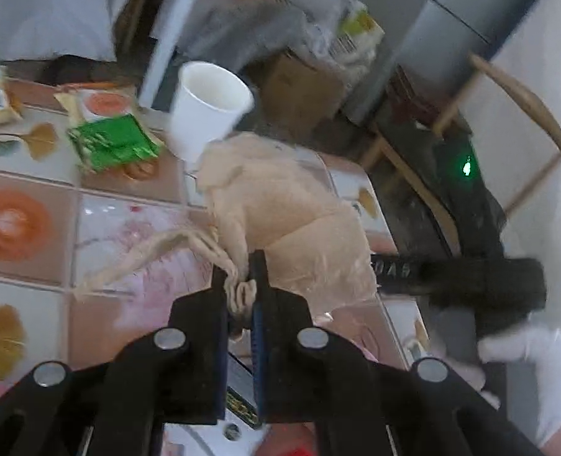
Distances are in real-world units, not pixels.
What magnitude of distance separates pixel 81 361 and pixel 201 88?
0.262 m

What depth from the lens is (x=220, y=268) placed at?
0.377 ft

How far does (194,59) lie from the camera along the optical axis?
1165 millimetres

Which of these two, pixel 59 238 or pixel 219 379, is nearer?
pixel 219 379

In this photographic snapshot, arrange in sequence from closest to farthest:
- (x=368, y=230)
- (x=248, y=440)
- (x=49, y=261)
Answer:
(x=248, y=440) < (x=49, y=261) < (x=368, y=230)

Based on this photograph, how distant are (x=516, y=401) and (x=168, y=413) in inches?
8.91

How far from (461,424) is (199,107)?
1.031 ft

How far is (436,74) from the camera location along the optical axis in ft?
5.228

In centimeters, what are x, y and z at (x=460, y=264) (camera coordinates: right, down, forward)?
(10.4, 2.4, 20.3)

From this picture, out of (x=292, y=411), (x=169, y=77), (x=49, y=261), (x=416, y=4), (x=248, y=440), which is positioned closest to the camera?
(x=292, y=411)

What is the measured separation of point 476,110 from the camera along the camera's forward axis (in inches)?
58.41

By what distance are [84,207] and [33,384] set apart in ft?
0.813

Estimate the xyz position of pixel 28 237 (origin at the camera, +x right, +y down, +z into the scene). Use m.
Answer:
(-0.181, 0.012, 0.235)

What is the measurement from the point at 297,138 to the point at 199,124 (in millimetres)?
1159

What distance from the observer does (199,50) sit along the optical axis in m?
1.194

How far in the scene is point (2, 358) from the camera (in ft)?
0.579

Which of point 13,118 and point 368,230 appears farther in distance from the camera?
point 368,230

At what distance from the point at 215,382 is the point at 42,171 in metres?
0.283

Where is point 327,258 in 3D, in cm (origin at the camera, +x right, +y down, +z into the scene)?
(1.6, 1.0, 12.7)

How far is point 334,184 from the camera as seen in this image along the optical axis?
0.483 m

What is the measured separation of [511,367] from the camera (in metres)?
0.197

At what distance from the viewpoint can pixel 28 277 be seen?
0.218 metres

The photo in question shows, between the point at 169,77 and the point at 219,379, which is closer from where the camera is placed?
the point at 219,379
